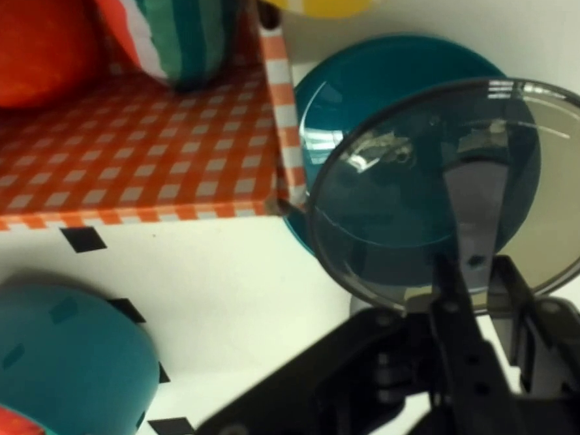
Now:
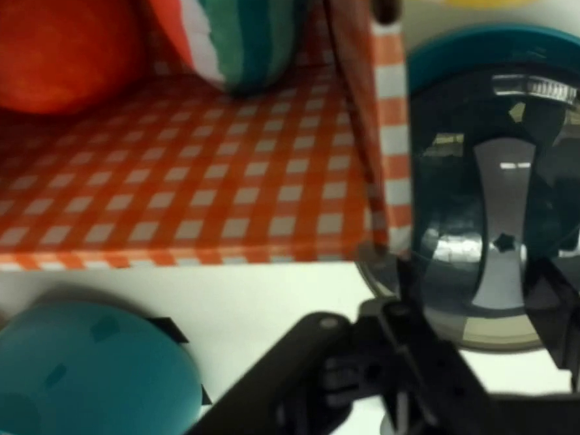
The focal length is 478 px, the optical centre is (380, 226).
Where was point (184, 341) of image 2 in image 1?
[141, 321]
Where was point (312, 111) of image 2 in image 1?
[242, 102]
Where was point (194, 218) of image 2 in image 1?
[136, 185]
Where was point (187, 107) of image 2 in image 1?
[137, 100]
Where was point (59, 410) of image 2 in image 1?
[24, 376]
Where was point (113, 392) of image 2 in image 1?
[74, 363]
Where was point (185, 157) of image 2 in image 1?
[132, 140]
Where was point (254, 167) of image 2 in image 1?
[189, 146]
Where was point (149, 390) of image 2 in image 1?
[108, 362]
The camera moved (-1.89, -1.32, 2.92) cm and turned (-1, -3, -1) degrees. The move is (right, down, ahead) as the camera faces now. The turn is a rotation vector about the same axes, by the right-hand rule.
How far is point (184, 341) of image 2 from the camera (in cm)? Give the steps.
Same point in image 1: (141, 321)
Lens distortion: small
Without the rotation = (141, 321) rotated by (1, 3, 1) degrees = (171, 306)
Shift in y = 306 − 341 = -35 px
Pixels from centre = 306 − 226 = 80 px
Depth = (focal length × move down − pixels from centre × move ahead) / shift = (478 × (-1.32) − 80 × 2.92) / (-35) = (-630.96 − 233.6) / (-35) = -864.56 / (-35) = 24.7 cm
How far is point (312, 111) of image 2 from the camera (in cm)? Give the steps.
Same point in image 1: (242, 102)
Lens distortion: small
Without the rotation = (242, 102) rotated by (1, 3, 1) degrees = (270, 93)
Shift in x = 270 − 312 = -42 px
Pixels from centre = 270 − 380 = -110 px
Depth = (focal length × move right − pixels from centre × move ahead) / shift = (478 × (-1.89) − (-110) × 2.92) / (-42) = (-903.42 − (-321.2)) / (-42) = -582.22 / (-42) = 13.9 cm
